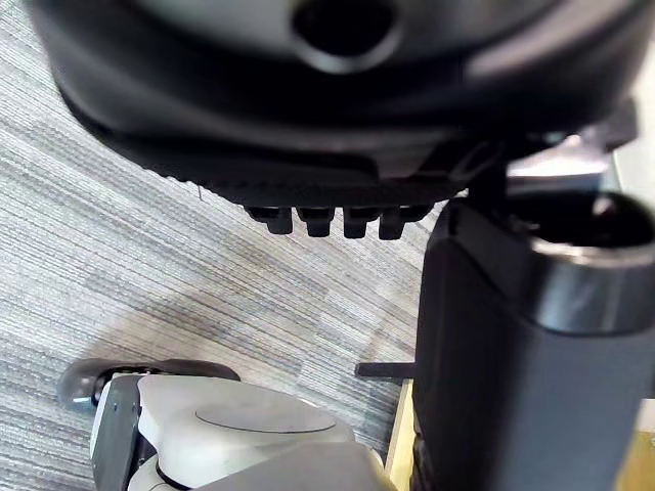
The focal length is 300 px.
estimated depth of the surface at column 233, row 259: 45 centimetres
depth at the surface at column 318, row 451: 13 centimetres
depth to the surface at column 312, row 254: 51 centimetres
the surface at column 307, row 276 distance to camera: 50 centimetres
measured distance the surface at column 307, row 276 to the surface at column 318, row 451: 38 centimetres
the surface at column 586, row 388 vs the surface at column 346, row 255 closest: The surface at column 586, row 388
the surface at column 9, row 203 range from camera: 34 centimetres
